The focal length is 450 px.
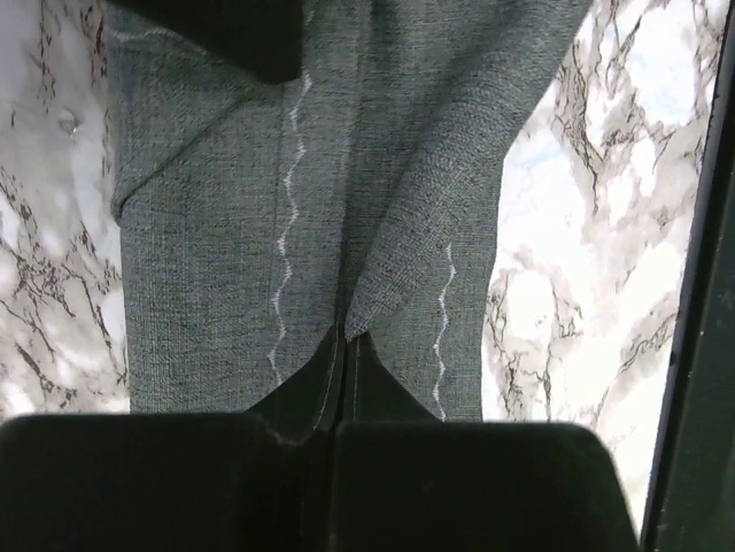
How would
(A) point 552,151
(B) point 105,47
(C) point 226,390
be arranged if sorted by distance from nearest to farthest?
1. (B) point 105,47
2. (C) point 226,390
3. (A) point 552,151

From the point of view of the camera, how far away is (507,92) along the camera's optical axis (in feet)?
0.50

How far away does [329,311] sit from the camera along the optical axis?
17.2 centimetres

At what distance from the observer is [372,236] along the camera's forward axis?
17.8 centimetres

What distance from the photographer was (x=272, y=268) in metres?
0.17

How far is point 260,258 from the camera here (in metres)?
0.17

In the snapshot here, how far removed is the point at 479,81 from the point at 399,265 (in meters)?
0.07

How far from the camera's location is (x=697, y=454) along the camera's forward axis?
272mm

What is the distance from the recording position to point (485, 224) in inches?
7.55

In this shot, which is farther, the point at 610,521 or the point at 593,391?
the point at 593,391

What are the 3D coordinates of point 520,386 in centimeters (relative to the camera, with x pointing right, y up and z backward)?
(7.6, -5.3, -22.5)

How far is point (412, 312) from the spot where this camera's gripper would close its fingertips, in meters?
0.05

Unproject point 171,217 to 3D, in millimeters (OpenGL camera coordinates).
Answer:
(-67, 21, -151)

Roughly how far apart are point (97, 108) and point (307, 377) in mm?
123

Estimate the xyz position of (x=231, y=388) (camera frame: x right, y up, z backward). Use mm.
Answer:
(-54, -41, -174)

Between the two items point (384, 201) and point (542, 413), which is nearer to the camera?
point (384, 201)

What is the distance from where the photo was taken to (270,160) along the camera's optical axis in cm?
15.8

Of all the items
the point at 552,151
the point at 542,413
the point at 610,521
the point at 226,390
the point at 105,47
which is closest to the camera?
the point at 610,521

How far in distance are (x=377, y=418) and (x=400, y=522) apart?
49 millimetres

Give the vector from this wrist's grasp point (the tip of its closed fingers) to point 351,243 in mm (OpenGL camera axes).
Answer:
(-1, 34, -28)

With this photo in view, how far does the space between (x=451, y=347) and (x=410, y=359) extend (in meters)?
0.02

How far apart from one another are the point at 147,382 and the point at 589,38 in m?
0.23

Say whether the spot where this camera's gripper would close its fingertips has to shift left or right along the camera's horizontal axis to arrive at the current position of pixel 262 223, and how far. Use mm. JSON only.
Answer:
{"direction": "left", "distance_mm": 33}

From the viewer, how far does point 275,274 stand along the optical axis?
16.7 centimetres

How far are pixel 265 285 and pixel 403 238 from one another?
2.13 inches

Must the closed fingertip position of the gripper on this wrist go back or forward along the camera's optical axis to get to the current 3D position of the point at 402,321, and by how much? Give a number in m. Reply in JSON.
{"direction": "forward", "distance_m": 0.042}

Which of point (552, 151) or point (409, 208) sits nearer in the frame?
point (409, 208)
